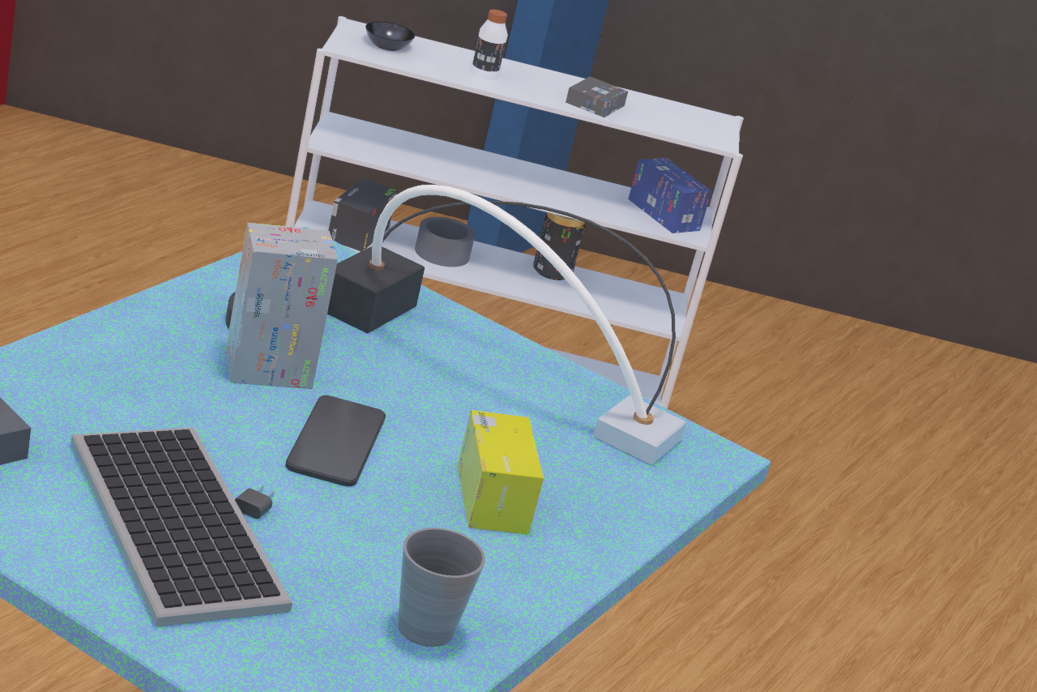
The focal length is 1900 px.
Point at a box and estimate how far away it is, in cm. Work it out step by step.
Position in the image: (280, 305)
Endpoints: (268, 384), (294, 228)
Apparent size = sqrt((294 - 268)**2 + (384 - 228)**2) = 158 px
Real size ~ 17.8 cm
Distance from the camera = focal length * real size / apparent size = 1900 * 17.8 / 158 = 214.1 cm
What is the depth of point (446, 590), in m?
1.738
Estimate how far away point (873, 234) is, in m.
4.701
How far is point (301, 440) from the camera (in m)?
2.029
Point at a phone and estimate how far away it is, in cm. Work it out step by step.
Position in the image: (336, 441)
Endpoints: (304, 426), (369, 455)
Apparent size = sqrt((369 - 304)**2 + (455 - 426)**2) = 71 px
Real size ~ 8.0 cm
Distance from the camera = focal length * real size / apparent size = 1900 * 8.0 / 71 = 214.1 cm
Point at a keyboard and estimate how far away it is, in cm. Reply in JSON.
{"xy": [179, 527], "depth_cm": 182.9}
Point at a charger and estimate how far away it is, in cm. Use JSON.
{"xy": [254, 502], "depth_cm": 189.4}
